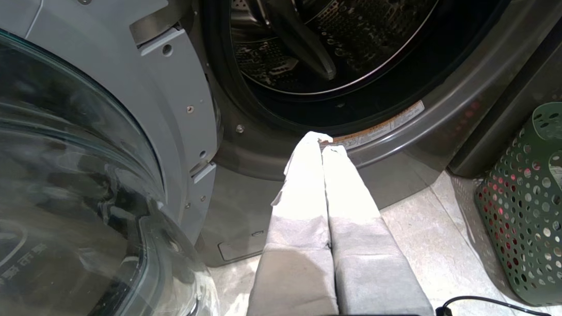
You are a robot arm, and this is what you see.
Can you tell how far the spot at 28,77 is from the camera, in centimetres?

20.3 centimetres

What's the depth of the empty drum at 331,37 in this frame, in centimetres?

84.4 centimetres

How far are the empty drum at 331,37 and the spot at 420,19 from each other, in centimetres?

27.1 centimetres

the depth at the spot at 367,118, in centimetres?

58.5 centimetres

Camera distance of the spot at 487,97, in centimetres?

61.6 centimetres

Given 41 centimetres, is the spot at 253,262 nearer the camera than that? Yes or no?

no

